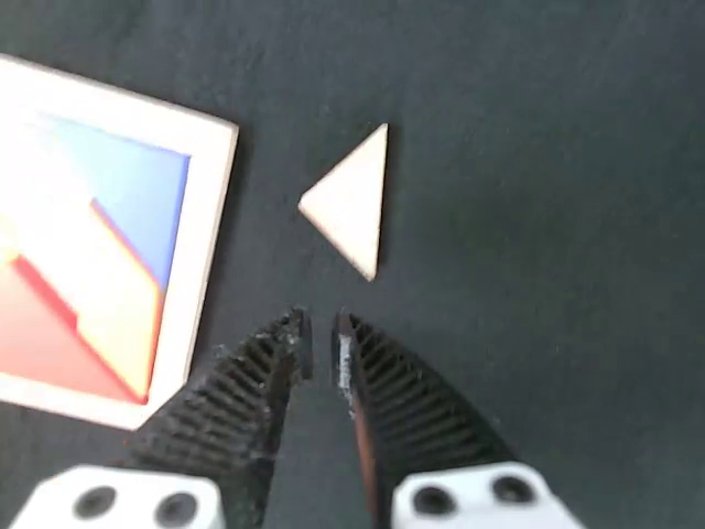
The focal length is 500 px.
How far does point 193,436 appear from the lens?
0.088 m

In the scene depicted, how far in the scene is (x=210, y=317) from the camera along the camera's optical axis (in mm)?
177

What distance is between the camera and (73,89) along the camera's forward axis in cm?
14.7

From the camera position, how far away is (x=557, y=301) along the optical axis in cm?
17.3

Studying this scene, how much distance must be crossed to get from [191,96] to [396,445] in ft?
0.377

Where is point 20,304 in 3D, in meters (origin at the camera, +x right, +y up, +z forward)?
(-0.112, -0.017, 0.173)

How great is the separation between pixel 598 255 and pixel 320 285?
0.094 meters

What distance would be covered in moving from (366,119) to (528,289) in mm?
80

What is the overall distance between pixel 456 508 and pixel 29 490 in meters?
0.212

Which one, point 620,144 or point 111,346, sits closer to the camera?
point 620,144

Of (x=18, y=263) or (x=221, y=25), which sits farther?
(x=18, y=263)

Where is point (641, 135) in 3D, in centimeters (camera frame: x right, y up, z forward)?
(8.9, 3.7, 15.2)

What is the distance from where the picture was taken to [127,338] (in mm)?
179

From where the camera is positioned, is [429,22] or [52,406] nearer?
[429,22]

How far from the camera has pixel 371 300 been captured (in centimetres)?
17.4

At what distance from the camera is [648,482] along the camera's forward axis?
0.673 ft

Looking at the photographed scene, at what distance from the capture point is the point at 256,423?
0.299 ft

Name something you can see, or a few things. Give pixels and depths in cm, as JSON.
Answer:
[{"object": "pale wooden triangle", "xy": [353, 203], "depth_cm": 16.0}, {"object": "tray", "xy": [215, 211], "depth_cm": 16.0}]
